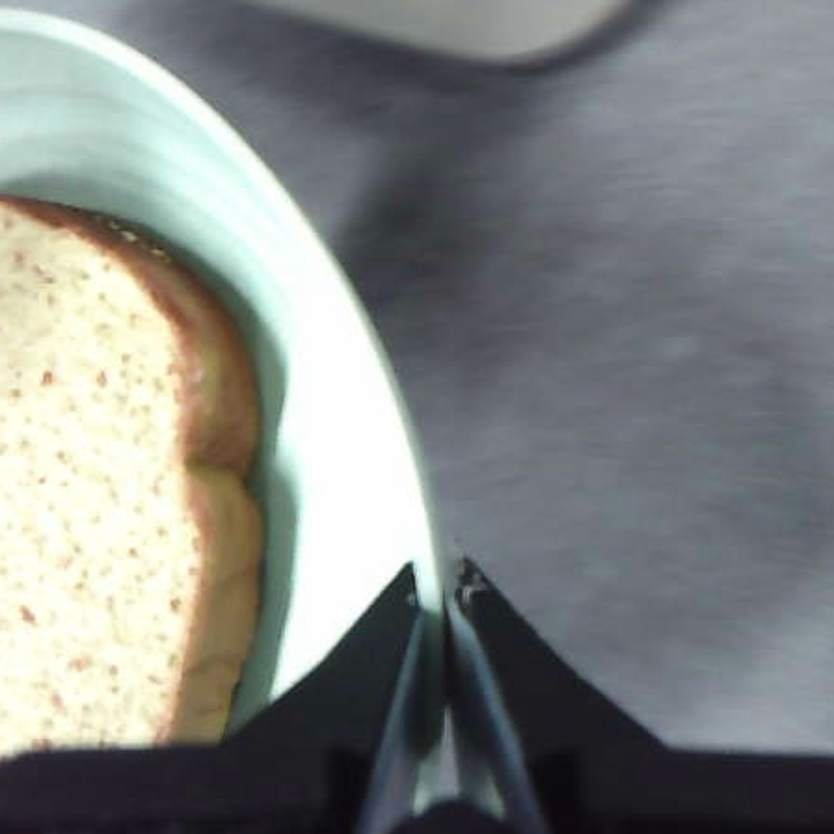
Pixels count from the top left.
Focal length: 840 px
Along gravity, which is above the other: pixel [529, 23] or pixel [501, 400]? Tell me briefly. Pixel [529, 23] is higher.
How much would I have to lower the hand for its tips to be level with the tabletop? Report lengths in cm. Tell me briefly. I'd estimate 14.2 centimetres.
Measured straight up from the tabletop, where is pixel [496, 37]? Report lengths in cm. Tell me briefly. Its height is 3.2 centimetres.
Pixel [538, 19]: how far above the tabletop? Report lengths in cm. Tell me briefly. Its height is 3.5 centimetres.
